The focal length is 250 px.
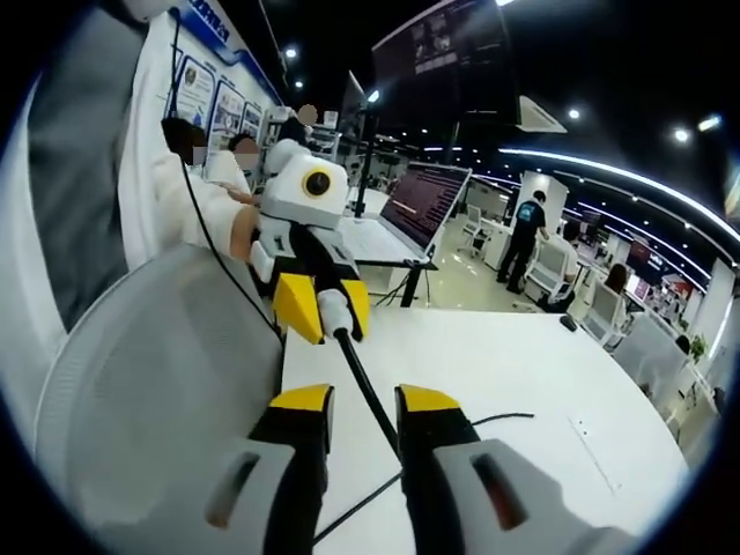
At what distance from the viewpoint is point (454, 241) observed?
15.117ft

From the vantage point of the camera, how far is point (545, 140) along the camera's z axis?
2.946 meters

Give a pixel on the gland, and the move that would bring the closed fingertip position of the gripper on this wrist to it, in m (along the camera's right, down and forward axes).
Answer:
(333, 308), offset (-0.026, -0.044, 0.022)

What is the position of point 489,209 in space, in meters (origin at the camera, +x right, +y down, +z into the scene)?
(2.814, -1.619, 5.082)

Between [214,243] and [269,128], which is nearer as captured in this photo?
[214,243]

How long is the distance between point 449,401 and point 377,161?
16.481 feet

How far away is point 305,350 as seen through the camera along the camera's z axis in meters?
0.435

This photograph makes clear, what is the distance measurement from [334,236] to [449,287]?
8.973 feet

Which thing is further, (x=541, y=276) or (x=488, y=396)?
(x=541, y=276)

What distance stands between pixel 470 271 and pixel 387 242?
125.15 inches

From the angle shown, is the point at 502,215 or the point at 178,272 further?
the point at 502,215

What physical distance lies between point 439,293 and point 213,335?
2511 millimetres

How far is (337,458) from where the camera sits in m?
0.257

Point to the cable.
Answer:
[368,399]

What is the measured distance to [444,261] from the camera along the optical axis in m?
3.600

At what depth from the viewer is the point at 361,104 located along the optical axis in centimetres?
121.7

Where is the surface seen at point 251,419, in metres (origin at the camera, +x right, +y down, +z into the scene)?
(-0.160, 0.190, 0.262)

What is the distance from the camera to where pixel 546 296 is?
2346 millimetres

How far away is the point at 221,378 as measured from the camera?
9.48 inches
